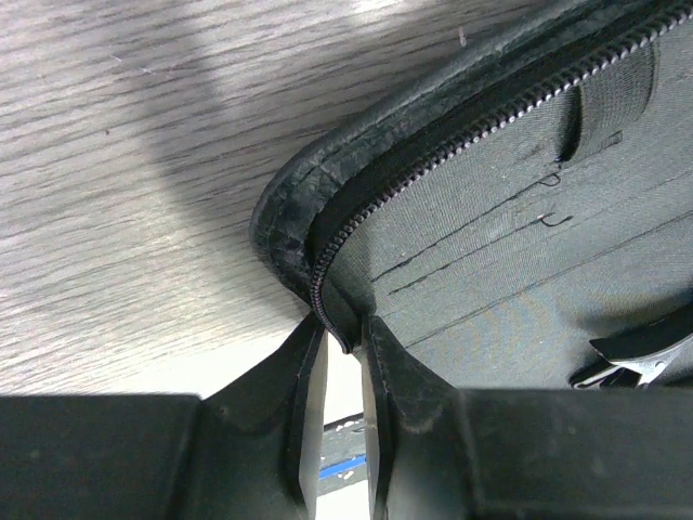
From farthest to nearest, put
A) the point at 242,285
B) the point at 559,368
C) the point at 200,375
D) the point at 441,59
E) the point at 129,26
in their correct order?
the point at 559,368
the point at 200,375
the point at 242,285
the point at 441,59
the point at 129,26

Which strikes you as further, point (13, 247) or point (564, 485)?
point (13, 247)

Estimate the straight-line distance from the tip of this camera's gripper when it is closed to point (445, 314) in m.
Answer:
0.036

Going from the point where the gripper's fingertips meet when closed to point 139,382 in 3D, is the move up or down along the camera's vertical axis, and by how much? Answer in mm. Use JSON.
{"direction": "down", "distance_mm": 20}

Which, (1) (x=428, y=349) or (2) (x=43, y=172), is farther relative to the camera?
(1) (x=428, y=349)

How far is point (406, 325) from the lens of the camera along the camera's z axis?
156mm

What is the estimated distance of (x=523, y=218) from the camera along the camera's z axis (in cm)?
13.1

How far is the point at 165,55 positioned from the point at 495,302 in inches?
4.94

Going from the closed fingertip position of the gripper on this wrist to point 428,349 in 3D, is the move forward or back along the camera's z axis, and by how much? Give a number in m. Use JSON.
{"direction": "forward", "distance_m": 0.023}

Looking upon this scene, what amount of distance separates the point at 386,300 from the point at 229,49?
0.281 feet

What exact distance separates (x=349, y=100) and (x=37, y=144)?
56 mm

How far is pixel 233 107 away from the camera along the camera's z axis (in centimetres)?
8.6

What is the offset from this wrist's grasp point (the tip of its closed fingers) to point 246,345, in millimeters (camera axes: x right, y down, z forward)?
(-30, 8, -1)

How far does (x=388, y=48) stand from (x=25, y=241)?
0.265 ft

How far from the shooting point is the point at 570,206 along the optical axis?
0.434ft

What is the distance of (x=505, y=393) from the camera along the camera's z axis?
0.114 ft

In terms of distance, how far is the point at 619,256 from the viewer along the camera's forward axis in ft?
0.523

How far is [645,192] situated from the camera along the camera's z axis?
138 millimetres

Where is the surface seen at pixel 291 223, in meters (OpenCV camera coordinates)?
(-0.012, -0.008, 0.106)

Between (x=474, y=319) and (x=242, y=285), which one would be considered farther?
(x=474, y=319)

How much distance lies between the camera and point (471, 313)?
0.160 metres

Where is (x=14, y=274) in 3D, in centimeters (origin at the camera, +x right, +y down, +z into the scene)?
(-7.1, 0.3, 9.9)

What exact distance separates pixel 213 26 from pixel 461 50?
46 millimetres

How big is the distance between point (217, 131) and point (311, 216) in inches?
1.09

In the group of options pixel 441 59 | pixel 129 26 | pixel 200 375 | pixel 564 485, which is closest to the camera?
pixel 564 485

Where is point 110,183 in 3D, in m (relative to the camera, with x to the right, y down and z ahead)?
(-0.045, -0.015, 0.090)

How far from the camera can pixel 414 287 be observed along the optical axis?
14.1 centimetres
